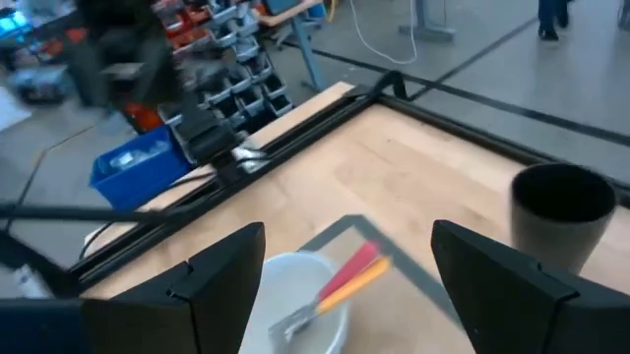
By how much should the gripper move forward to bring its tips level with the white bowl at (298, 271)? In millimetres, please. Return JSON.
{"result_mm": 237}
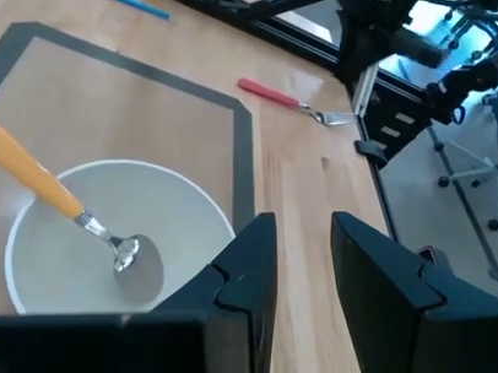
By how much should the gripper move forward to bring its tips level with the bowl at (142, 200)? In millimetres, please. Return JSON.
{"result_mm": 187}
